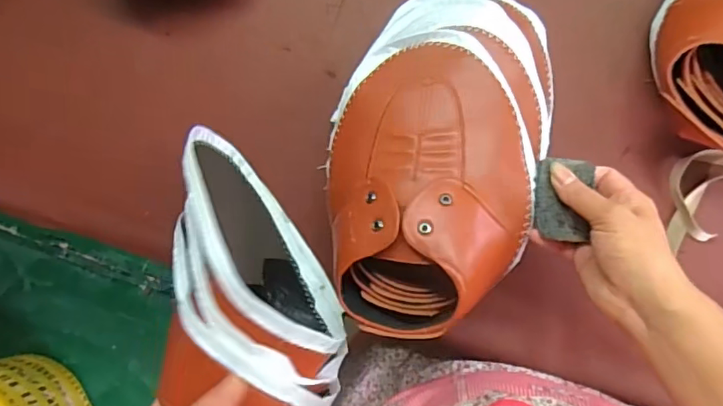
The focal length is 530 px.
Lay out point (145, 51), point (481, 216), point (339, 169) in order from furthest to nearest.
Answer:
point (145, 51), point (339, 169), point (481, 216)

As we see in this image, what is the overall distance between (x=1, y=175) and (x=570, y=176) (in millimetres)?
642

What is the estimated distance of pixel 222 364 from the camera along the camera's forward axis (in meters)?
0.370

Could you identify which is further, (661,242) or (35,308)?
(35,308)

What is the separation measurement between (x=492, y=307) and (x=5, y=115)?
607 mm

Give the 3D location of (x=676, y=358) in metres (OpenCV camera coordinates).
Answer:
(0.207, 0.102, 0.351)

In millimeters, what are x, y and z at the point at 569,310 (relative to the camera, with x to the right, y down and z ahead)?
(210, 108, 539)

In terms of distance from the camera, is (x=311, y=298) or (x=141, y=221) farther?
(x=141, y=221)

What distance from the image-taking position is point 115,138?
63.3cm

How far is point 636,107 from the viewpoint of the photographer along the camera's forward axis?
53.3 cm

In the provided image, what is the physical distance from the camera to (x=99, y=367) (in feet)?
4.935

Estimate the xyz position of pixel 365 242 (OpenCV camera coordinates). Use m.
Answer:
(0.004, 0.032, 0.433)

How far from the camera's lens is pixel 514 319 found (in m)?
0.558

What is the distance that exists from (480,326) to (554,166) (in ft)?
0.707

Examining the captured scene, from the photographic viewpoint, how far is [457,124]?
1.450 feet

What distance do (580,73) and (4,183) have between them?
674mm

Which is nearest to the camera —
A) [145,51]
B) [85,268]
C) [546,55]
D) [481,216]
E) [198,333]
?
[198,333]

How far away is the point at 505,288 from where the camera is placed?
1.850ft

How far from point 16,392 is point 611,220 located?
1.354 metres

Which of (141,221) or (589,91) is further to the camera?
(141,221)

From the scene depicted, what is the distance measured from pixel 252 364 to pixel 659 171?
1.394 ft

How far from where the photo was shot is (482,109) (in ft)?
1.452

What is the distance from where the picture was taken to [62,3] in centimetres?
63.4
